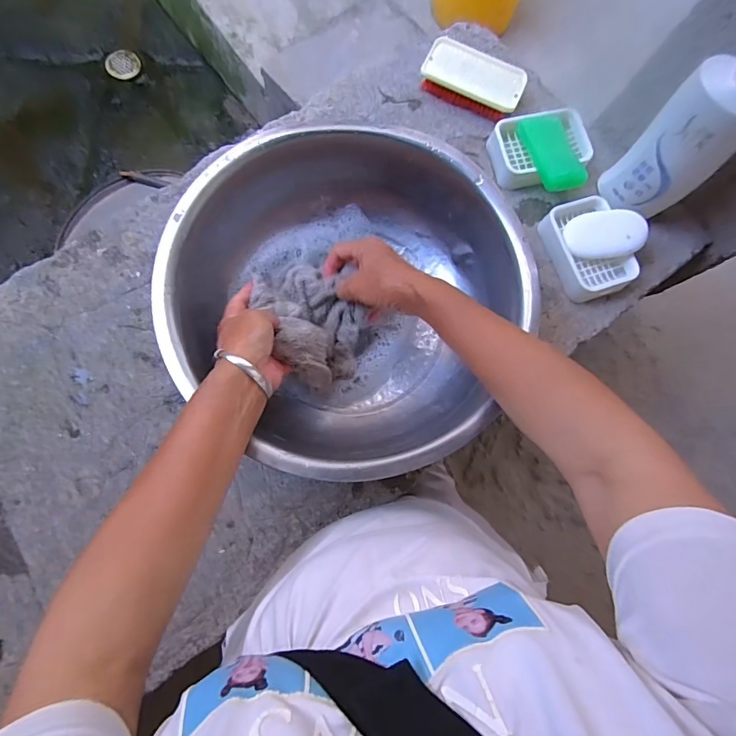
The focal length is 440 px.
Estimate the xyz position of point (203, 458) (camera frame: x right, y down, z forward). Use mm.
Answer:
(-121, 67, 322)

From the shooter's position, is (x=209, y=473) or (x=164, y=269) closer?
(x=209, y=473)

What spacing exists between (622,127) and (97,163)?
154.6cm

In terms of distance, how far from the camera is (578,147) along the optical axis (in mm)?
560

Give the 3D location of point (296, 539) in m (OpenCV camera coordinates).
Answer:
(-0.078, 0.187, 0.477)

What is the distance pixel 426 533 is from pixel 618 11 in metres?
2.05

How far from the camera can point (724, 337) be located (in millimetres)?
1177

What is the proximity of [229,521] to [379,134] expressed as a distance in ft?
1.44

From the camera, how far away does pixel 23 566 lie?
1.491 ft

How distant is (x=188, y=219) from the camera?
422 mm

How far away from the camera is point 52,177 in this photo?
1.47m

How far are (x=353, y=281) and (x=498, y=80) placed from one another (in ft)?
1.23

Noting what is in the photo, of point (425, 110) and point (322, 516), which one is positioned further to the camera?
point (425, 110)

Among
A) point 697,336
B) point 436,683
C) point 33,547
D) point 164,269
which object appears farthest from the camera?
point 697,336

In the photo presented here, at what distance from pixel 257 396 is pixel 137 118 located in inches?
63.22

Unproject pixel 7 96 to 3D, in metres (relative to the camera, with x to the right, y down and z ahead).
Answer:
(-1.229, -0.927, 1.494)

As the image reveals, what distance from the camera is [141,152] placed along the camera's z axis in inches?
58.48

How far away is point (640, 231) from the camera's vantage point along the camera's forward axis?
51.2cm

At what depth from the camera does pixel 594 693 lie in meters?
0.18

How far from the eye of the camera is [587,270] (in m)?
0.53

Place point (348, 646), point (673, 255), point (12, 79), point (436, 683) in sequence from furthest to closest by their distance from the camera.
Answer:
point (12, 79) > point (673, 255) > point (348, 646) > point (436, 683)

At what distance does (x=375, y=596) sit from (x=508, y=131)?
55.9cm

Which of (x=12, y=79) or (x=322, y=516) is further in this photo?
(x=12, y=79)
